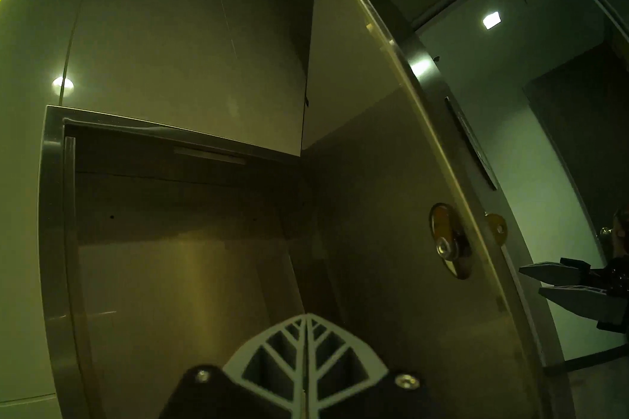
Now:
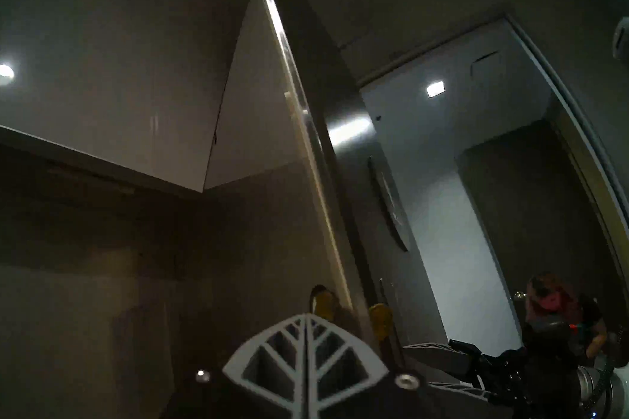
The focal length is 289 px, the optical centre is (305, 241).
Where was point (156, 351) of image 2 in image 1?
[282, 300]
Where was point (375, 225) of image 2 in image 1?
[465, 164]
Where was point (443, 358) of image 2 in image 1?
[556, 273]
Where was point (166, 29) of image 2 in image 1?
[227, 7]
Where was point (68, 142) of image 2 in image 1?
[178, 124]
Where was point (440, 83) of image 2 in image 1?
[495, 14]
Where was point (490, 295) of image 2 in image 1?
[576, 234]
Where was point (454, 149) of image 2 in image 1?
[521, 81]
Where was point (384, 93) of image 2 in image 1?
[441, 31]
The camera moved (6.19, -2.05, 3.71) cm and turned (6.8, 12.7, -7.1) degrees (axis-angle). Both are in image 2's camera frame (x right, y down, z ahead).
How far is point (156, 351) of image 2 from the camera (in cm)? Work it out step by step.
Same point in image 1: (282, 300)
Lens distortion: too large to triangulate
Depth ≈ 39.3 cm
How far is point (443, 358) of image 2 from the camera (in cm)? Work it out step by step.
Same point in image 1: (556, 273)
Lens distortion: too large to triangulate
Depth ≈ 31.7 cm
